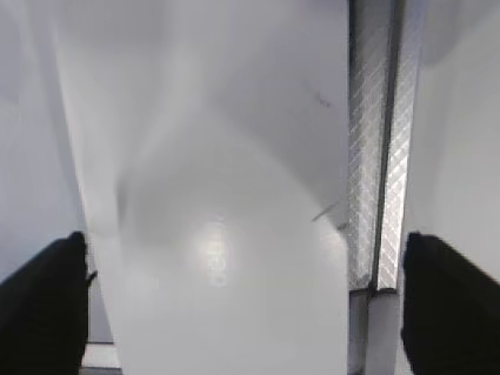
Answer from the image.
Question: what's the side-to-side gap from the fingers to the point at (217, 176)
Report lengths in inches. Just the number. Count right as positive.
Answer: -0.2

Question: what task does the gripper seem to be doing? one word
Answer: Grasping

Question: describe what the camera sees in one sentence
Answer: A close-up of a smooth, pale, slightly shiny surface filling the middle of the view, with a textured metallic strip to its right and dark gripper fingers at both lower edges.

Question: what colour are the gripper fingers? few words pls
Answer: Black

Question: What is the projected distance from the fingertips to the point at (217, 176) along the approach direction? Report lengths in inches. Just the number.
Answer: 0.6

